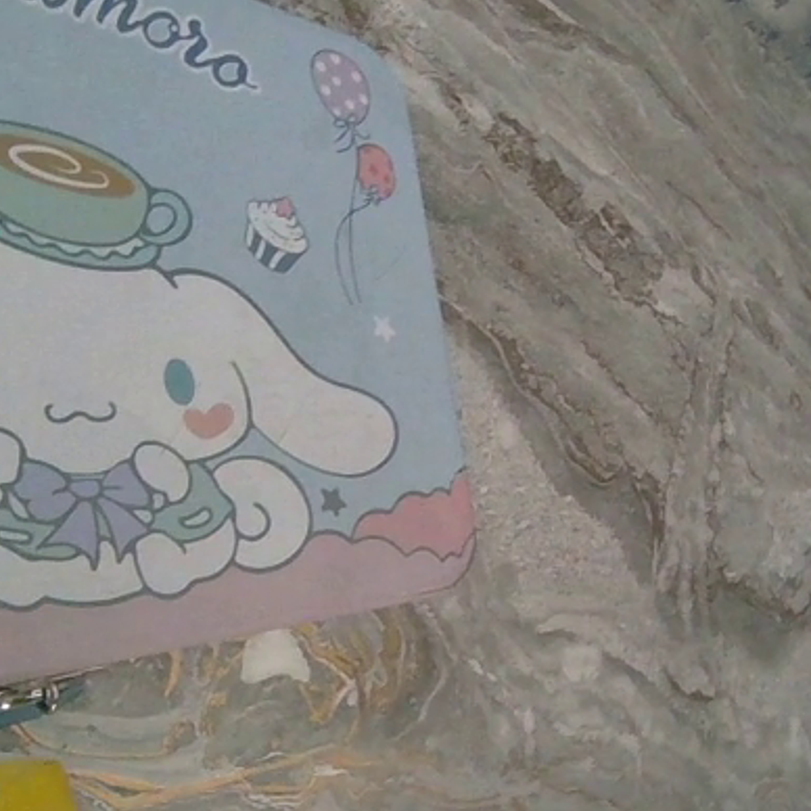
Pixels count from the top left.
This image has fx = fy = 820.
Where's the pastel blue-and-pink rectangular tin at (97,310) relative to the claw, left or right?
left
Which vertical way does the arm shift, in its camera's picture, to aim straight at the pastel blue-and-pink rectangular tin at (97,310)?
up
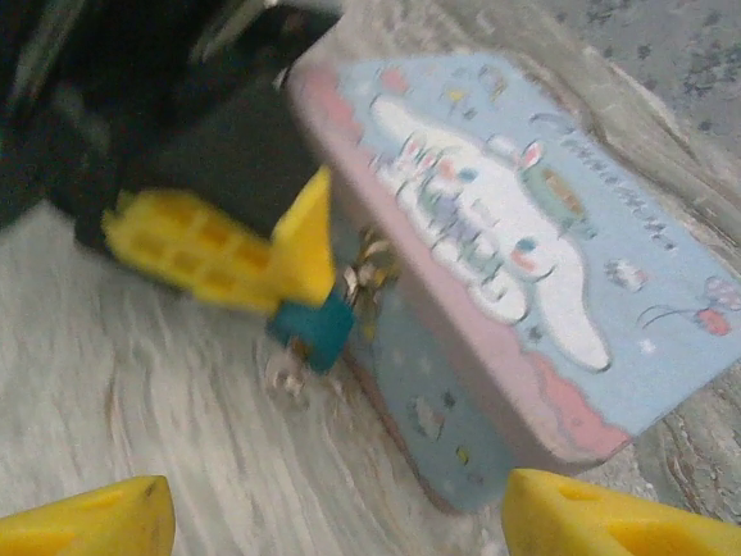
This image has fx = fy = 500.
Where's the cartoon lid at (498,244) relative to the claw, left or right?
right
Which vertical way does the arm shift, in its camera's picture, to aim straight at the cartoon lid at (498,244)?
up
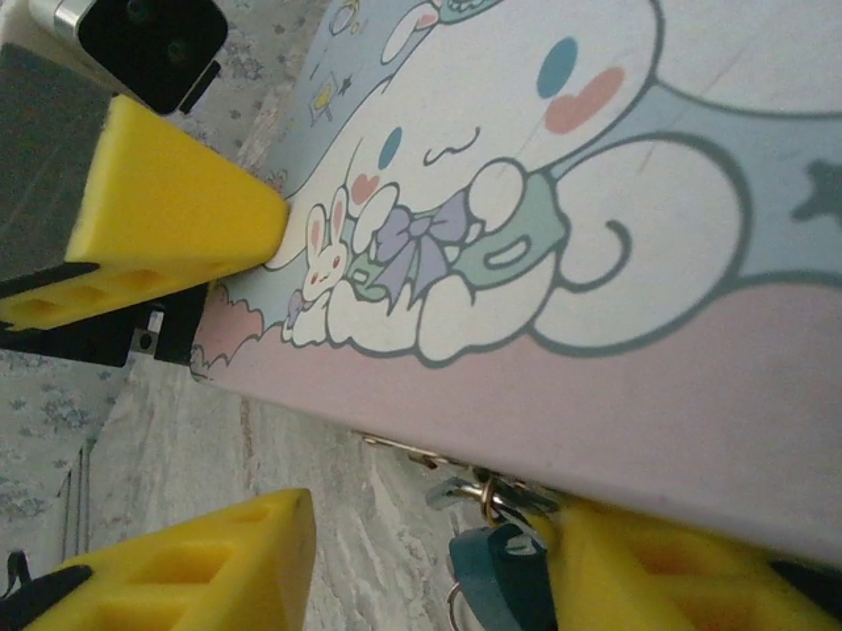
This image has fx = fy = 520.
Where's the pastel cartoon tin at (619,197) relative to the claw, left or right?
right
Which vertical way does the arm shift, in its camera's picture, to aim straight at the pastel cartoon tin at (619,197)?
up
